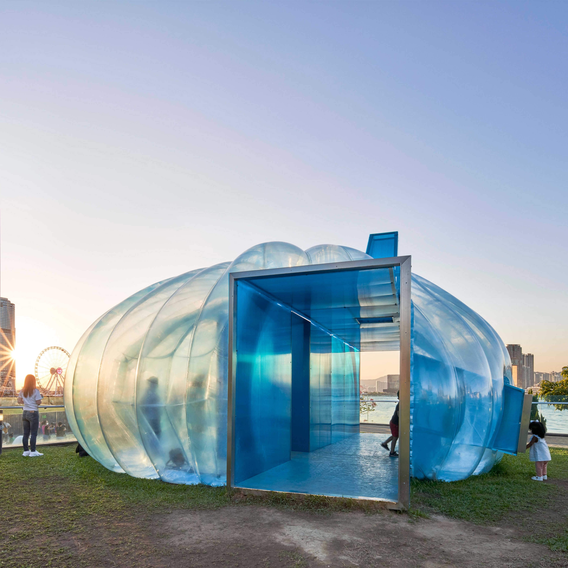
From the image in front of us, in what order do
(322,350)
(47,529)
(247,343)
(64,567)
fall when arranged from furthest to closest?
(322,350), (247,343), (47,529), (64,567)

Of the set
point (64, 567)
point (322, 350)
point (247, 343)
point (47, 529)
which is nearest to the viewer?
point (64, 567)

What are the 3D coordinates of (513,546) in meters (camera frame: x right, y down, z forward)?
(2.60, 2.97, 5.22)

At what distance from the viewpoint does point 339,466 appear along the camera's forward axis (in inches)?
377

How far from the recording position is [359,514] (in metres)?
6.39

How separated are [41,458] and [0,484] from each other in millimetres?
2944

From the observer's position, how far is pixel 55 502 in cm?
712

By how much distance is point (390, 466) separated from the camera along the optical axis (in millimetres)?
9648

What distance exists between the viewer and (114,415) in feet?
29.1

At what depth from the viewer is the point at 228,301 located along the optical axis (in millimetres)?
8258

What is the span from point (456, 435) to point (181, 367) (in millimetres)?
5339

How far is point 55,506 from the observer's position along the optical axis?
6930mm

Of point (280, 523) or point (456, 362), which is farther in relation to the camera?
point (456, 362)

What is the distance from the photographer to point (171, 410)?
8062mm

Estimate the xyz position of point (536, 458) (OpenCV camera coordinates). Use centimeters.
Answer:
(492, 340, 898)

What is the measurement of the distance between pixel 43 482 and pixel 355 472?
231 inches

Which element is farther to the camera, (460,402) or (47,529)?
(460,402)

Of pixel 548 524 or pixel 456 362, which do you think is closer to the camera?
pixel 548 524

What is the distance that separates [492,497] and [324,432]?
20.6 feet

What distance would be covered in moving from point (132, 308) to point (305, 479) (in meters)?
5.10

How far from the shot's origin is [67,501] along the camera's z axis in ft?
23.7

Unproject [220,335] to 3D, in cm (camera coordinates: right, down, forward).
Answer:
(-113, 92, 821)

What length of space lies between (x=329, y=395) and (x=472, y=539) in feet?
29.1
